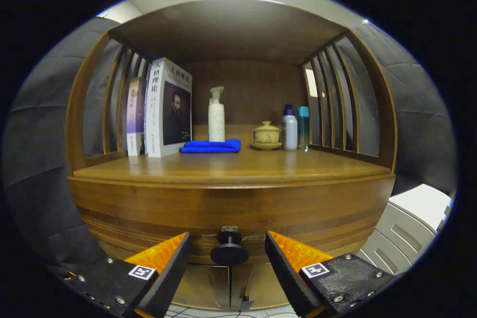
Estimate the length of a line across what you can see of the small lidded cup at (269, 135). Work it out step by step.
Real size ≈ 7.1 cm
Opposite edges: (252, 135), (281, 135)
Size in the image = 281 - 252 = 29 px
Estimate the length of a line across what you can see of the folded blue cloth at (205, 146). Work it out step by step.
Real size ≈ 13.4 cm
Opposite edges: (180, 148), (240, 145)
Size in the image = √((240 - 180)² + (148 - 145)²) = 60 px
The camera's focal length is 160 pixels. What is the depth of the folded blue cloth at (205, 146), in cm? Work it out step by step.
Distance from the camera = focal length × real size / size in the image = 160 × 13.4 / 60 = 35.7 cm
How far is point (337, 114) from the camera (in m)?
0.29
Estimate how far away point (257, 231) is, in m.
0.16
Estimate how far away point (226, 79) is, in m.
0.42
